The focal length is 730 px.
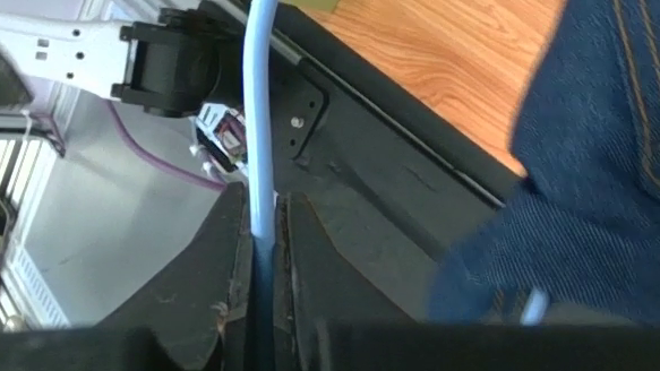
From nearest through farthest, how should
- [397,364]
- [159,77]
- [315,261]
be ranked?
[397,364]
[315,261]
[159,77]

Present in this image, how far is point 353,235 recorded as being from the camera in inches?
24.56

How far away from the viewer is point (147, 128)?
0.810 meters

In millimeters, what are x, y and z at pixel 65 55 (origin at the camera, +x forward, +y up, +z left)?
(558, 103, 211)

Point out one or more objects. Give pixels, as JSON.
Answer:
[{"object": "light-blue hanger", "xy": [259, 169]}]

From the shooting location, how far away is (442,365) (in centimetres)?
3.5

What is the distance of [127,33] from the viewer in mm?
563

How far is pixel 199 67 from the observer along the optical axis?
59.3 cm

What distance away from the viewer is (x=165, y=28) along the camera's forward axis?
573 millimetres

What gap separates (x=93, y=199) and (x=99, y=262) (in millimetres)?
77

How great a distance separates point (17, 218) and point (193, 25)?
0.550 metres

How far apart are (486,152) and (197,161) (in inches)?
12.82

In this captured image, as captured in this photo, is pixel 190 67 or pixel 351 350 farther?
pixel 190 67

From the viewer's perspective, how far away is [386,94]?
604 mm

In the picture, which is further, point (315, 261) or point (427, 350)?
point (315, 261)

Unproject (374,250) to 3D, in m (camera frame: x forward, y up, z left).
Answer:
(0.610, -0.052, -0.035)

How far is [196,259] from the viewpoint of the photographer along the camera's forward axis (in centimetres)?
10.2

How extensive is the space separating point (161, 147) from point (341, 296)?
2.401ft
